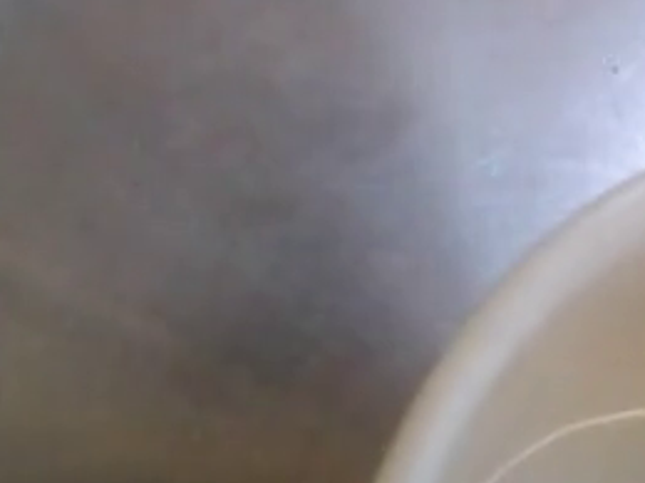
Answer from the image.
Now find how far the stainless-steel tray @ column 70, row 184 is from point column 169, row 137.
1.4 centimeters
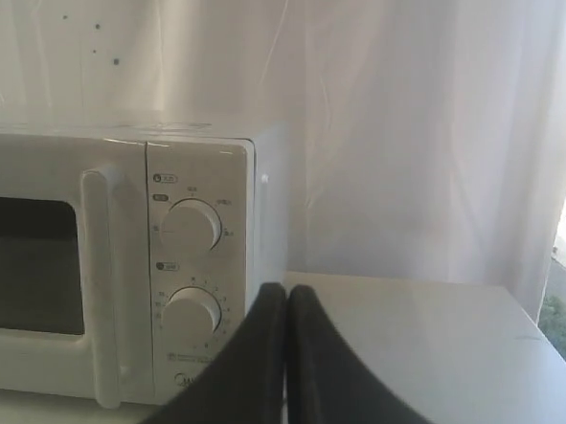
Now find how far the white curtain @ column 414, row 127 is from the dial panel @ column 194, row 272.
48.0 centimeters
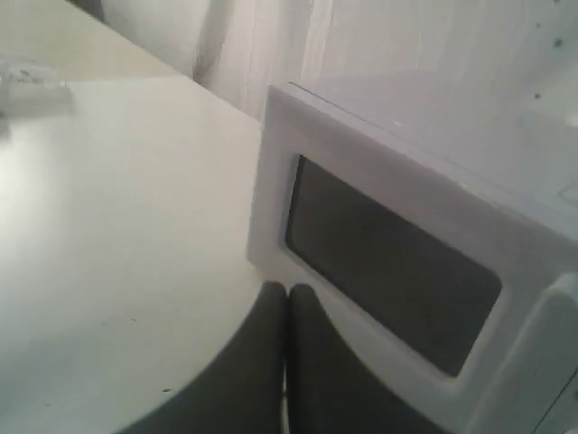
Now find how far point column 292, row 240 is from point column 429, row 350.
19.2 centimeters
